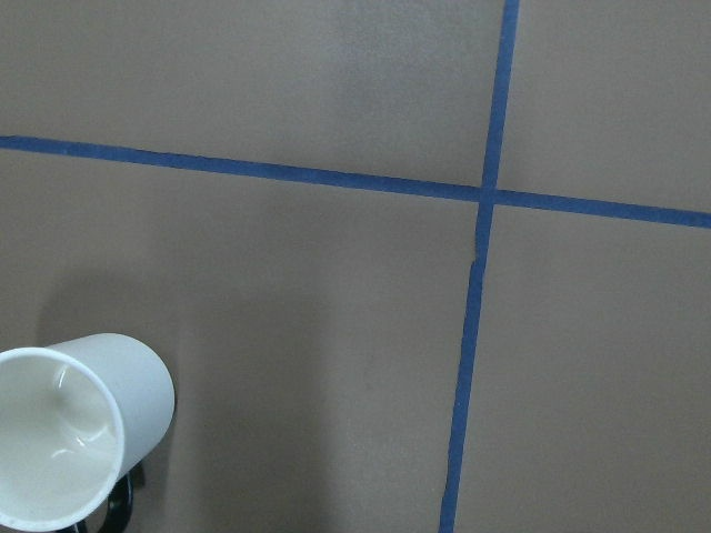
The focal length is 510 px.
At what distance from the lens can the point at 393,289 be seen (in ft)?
1.14

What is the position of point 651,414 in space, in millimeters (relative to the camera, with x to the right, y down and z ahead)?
(198, 101, 345)

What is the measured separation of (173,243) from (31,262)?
101 millimetres

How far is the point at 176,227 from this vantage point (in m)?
0.35

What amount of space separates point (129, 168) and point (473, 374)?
0.897 ft

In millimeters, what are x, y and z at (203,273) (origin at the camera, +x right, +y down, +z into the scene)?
(-105, 6, 351)

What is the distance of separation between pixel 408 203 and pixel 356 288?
0.220 feet

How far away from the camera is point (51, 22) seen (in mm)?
351

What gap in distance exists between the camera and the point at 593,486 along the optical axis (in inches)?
13.64

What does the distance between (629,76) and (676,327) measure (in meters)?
0.17

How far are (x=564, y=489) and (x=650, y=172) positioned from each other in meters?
0.22

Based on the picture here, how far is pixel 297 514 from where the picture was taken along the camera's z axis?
0.35 meters

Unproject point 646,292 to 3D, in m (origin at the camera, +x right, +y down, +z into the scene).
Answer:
(0.194, 0.019, 0.344)

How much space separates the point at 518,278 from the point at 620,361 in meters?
0.09

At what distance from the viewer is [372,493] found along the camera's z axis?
1.149ft

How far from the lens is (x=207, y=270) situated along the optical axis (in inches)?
13.82

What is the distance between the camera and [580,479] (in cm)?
34.7

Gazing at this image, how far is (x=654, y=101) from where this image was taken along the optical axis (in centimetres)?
34.2
